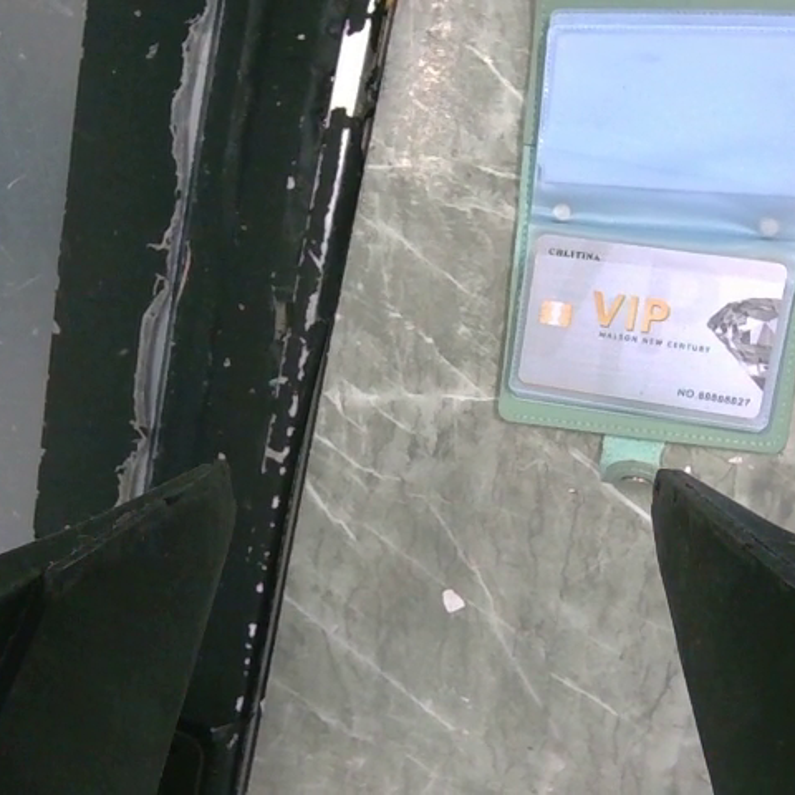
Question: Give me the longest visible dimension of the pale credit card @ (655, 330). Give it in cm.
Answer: Roughly 8.6 cm

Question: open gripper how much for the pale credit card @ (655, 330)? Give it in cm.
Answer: Roughly 5.5 cm

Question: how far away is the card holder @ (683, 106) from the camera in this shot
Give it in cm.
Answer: Roughly 23.9 cm

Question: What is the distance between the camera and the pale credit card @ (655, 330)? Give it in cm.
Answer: Roughly 25.4 cm

